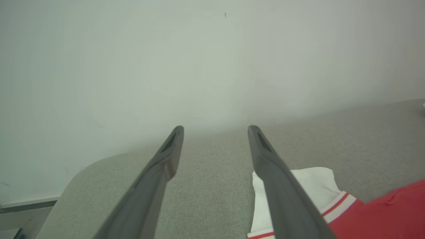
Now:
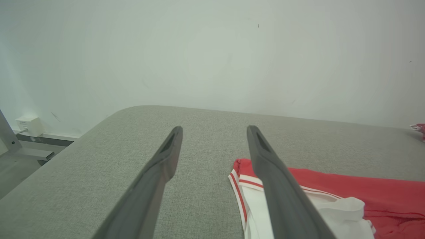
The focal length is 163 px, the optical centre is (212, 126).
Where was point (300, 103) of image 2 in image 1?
[285, 101]
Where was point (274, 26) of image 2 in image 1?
[238, 17]
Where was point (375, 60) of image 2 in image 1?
[360, 35]
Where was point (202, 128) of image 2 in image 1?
[182, 204]
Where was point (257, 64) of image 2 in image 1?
[228, 69]
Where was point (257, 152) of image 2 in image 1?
on the gripper
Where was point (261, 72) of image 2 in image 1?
[234, 78]
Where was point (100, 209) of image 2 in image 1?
out of view
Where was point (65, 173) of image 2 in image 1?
out of view
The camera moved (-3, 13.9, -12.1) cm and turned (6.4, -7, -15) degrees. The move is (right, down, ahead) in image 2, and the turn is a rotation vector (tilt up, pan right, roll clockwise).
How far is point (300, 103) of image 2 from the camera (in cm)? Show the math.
In image 1: (285, 101)
Lens distortion: small
With the camera's turn undone = (285, 101) rotated by (-6.4, 7, 15) degrees = (312, 142)
Disparity in y = 142 − 103 = 39 px
Pixels from centre = 142 − 126 = 16 px
Depth = (focal length × move down − pixels from centre × move ahead) / disparity = (163 × 13.9 − 16 × (-12.1)) / 39 = (2265.7 − (-193.6)) / 39 = 2459.3 / 39 = 63.1 cm
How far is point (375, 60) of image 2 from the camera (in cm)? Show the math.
In image 1: (360, 35)
Lens distortion: too large to triangulate
Depth ≈ 54.4 cm
